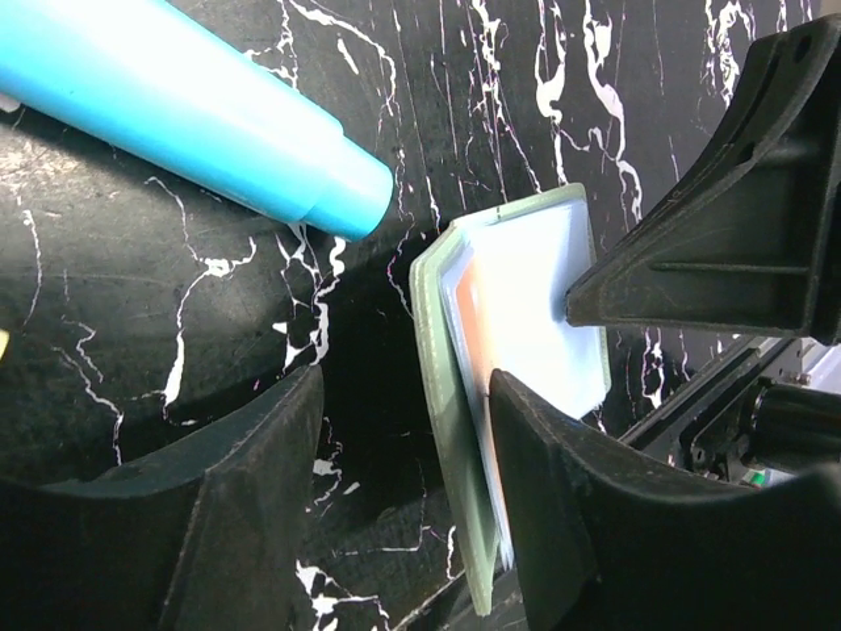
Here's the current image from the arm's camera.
The approach depth from the fingertips to the blue cylinder at (126, 71) is about 1.9 centimeters.
Measured sideways from the fingers, the position of the blue cylinder at (126, 71) is 5.4 centimeters left.
